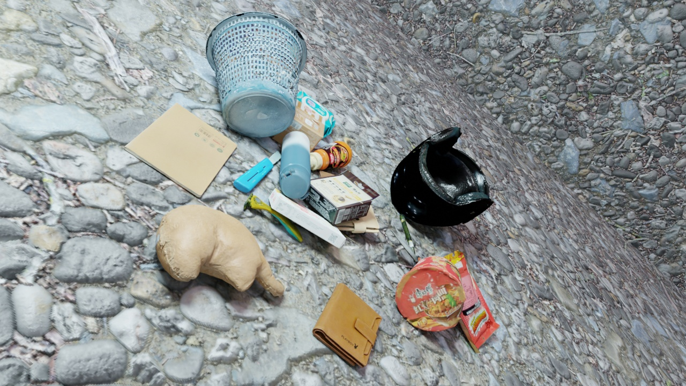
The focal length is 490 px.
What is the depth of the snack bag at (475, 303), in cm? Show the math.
Edge pixels: (444, 256), (487, 340)
Physical span across the view ≈ 21.1 cm
Span in the image = √((487 − 444)² + (340 − 256)²) = 94 px
Distance = focal length × physical span ÷ span in the image = 490 × 21.1 ÷ 94 = 110.0 cm
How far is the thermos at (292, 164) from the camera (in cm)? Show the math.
Edge pixels: (297, 131), (293, 199)
Physical span across the view ≈ 14.3 cm
Span in the image = √((297 − 293)² + (199 − 131)²) = 68 px
Distance = focal length × physical span ÷ span in the image = 490 × 14.3 ÷ 68 = 103.0 cm
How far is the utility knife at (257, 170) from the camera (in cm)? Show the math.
Edge pixels: (236, 188), (281, 155)
Physical span across the view ≈ 11.4 cm
Span in the image = √((281 − 236)² + (188 − 155)²) = 56 px
Distance = focal length × physical span ÷ span in the image = 490 × 11.4 ÷ 56 = 99.8 cm
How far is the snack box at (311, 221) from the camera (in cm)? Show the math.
Edge pixels: (269, 195), (344, 242)
Physical span across the view ≈ 17.2 cm
Span in the image = √((344 − 269)² + (242 − 195)²) = 89 px
Distance = focal length × physical span ÷ span in the image = 490 × 17.2 ÷ 89 = 94.7 cm
